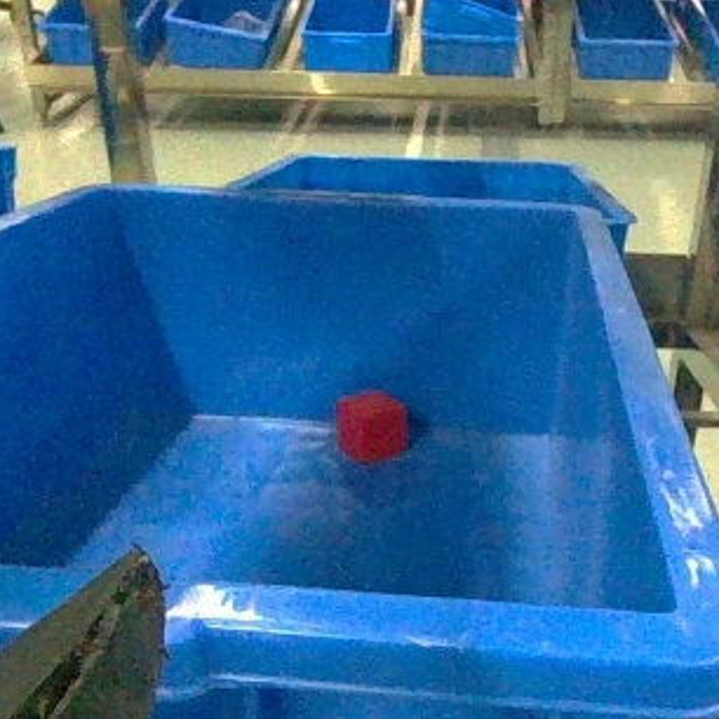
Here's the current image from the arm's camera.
Pushing the big blue crate at [445, 652] to the red magnetic block at [372, 417] moves it, in depth from the camera, farther
Considering only the image's vertical axis, the way the red magnetic block at [372, 417] lies from the big blue crate at [445, 652] is up.
